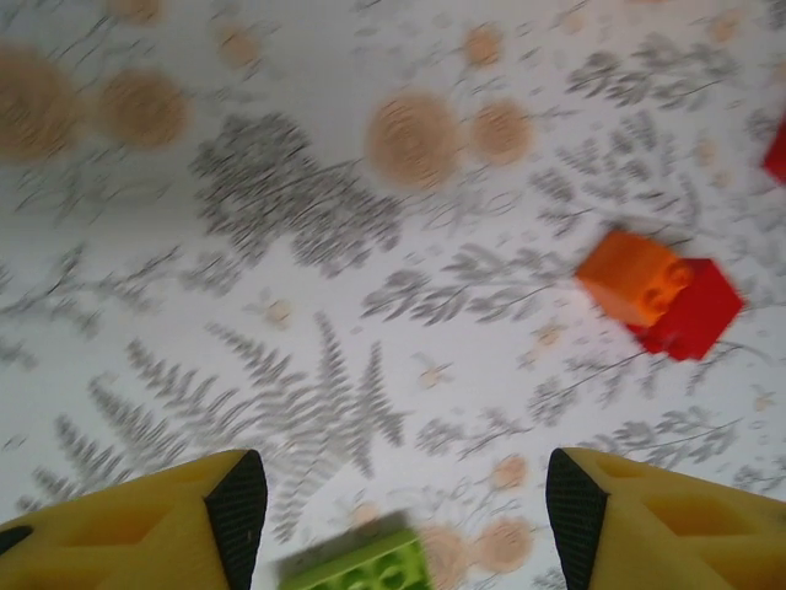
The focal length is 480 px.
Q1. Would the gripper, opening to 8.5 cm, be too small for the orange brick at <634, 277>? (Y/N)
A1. N

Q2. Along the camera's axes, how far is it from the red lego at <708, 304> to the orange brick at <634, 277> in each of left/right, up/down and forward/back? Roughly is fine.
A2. 4 cm left, 1 cm up and 0 cm back

